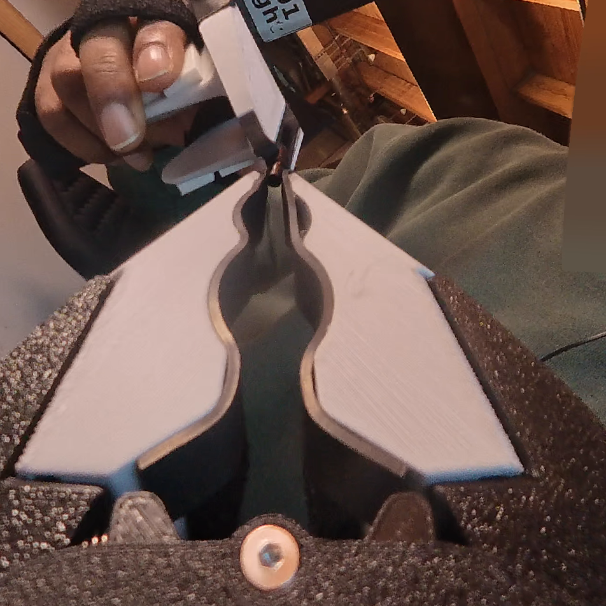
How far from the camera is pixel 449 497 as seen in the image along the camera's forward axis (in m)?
0.067

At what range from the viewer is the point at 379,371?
80mm

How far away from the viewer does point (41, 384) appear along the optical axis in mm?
76

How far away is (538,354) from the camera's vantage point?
10.56 inches

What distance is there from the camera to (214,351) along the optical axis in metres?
0.082

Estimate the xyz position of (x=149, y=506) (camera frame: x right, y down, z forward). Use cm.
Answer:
(-1.8, 2.3, 6.3)

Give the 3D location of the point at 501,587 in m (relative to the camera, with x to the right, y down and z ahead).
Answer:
(0.019, 0.027, 0.055)

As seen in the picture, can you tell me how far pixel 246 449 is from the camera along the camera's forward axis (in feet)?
0.946

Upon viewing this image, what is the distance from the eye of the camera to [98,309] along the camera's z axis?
8.8 cm

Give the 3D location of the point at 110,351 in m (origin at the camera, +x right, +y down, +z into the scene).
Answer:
(-0.030, 0.007, 0.082)

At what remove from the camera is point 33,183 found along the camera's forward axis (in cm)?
32.6

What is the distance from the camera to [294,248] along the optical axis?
0.107m
